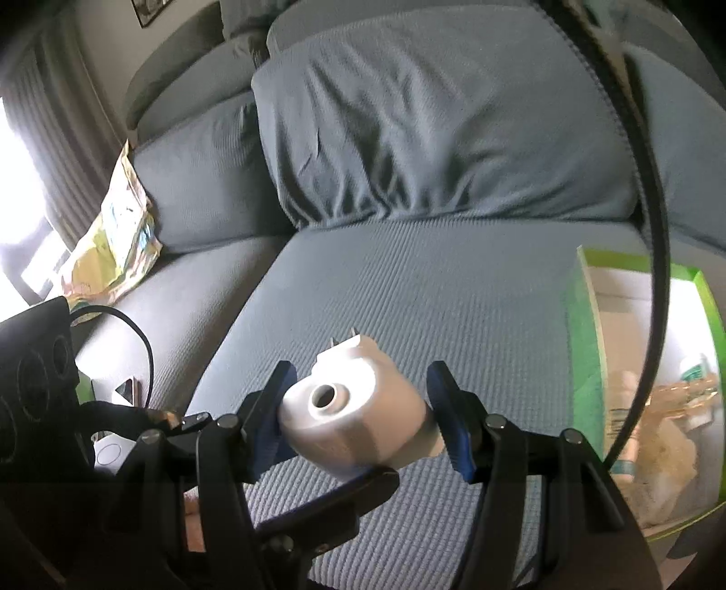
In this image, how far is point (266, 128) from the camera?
16.89 inches

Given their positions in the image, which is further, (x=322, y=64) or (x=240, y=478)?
(x=322, y=64)

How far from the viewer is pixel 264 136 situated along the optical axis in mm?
448

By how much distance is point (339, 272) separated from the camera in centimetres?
42.1

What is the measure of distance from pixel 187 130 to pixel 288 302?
1.710 feet

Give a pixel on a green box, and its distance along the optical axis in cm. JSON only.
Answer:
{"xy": [586, 345], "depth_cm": 18.7}

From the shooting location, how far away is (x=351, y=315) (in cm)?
35.1

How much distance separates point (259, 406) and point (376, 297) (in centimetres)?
28.4

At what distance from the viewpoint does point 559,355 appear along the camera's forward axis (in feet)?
0.74

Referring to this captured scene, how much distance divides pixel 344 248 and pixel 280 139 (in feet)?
0.76

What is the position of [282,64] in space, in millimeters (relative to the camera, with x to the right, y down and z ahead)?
(-142, -399, 338)

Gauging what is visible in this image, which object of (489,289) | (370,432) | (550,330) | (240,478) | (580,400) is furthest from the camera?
(489,289)

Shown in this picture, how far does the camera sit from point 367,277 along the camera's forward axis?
1.284ft

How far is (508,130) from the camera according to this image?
0.29 m

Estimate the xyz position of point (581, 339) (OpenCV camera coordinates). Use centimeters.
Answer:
(20.2, 4.0, 20.2)

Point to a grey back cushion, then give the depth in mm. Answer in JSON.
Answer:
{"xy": [431, 114], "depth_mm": 316}

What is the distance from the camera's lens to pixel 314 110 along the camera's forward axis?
369 millimetres

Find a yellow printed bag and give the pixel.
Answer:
(114,241)

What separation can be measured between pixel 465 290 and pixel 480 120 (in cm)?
23.3

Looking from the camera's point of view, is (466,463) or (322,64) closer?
(466,463)

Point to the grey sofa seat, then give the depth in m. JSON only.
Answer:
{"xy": [409, 282], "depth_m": 0.361}
